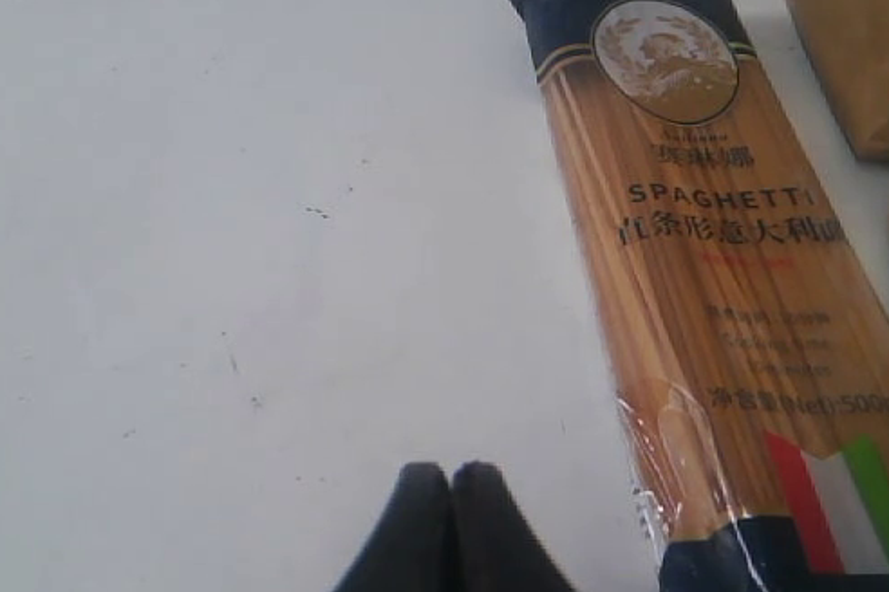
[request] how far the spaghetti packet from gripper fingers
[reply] Roughly 81 millimeters.
